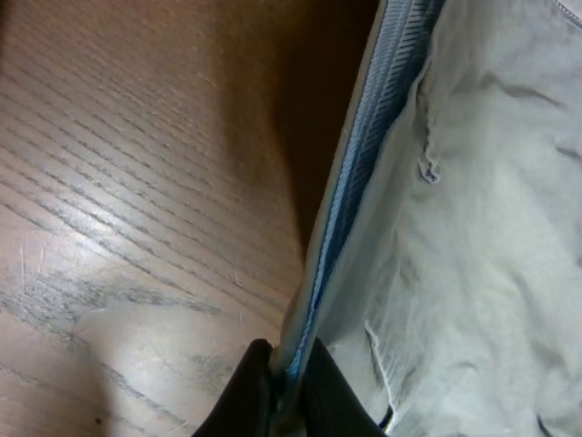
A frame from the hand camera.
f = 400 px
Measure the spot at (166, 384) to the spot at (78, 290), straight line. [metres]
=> I get 0.070 metres.
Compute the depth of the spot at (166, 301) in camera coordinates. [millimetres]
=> Somewhere near 196 millimetres.
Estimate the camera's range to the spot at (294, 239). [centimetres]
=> I'd estimate 20.0 centimetres.
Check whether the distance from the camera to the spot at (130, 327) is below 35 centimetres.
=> Yes.
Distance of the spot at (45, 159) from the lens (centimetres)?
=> It's about 16.4 centimetres away.
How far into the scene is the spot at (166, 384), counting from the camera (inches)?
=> The camera is 8.3 inches from the spot at (166, 384).
